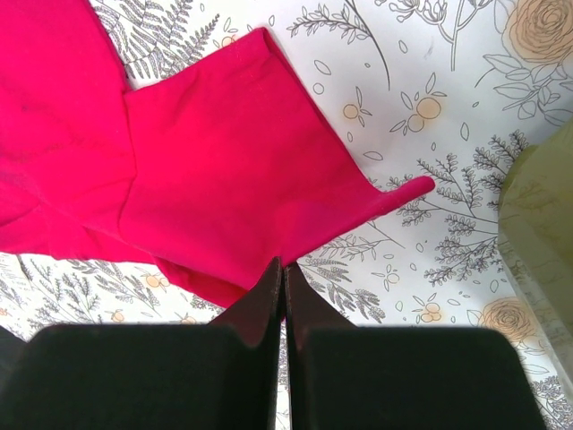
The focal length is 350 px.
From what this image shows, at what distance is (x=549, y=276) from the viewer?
0.415ft

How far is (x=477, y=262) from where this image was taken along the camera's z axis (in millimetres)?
226

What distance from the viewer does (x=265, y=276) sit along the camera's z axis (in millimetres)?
118

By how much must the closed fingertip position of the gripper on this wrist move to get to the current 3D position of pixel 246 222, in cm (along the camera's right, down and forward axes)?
(-2.5, -1.7, 8.5)

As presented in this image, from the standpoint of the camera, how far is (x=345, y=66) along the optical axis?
192 millimetres

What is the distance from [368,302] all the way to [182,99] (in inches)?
7.33

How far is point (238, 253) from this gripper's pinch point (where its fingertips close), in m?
0.091

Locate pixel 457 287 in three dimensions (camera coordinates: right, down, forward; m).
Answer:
(0.116, 0.046, 0.237)

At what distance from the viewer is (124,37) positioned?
0.207 meters

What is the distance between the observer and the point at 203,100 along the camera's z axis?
0.212 meters

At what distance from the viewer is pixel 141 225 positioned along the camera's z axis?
24.4 cm

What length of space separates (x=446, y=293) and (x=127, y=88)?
0.249 meters

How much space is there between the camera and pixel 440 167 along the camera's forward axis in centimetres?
20.5

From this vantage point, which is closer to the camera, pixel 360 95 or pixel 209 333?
pixel 209 333

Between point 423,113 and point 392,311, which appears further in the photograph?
point 392,311

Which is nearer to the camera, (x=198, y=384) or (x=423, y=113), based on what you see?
(x=198, y=384)

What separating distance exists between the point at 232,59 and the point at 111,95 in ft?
0.268

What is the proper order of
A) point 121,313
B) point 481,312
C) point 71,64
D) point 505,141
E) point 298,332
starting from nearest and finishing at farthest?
1. point 298,332
2. point 505,141
3. point 71,64
4. point 481,312
5. point 121,313

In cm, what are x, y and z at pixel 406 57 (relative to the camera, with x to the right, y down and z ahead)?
(6.4, -8.5, 18.5)

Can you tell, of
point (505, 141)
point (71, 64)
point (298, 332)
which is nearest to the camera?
point (298, 332)

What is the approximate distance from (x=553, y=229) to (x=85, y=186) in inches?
10.62

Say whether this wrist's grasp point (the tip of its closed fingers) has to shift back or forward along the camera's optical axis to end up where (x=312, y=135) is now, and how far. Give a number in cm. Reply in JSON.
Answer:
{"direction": "forward", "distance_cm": 5.9}

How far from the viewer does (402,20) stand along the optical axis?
0.178m

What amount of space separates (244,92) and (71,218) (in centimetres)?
16.4

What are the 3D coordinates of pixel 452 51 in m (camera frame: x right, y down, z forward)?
(0.085, -0.086, 0.179)

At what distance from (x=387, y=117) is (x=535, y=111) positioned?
0.250 ft

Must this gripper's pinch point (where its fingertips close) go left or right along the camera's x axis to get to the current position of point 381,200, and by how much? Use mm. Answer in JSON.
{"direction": "right", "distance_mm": 56}
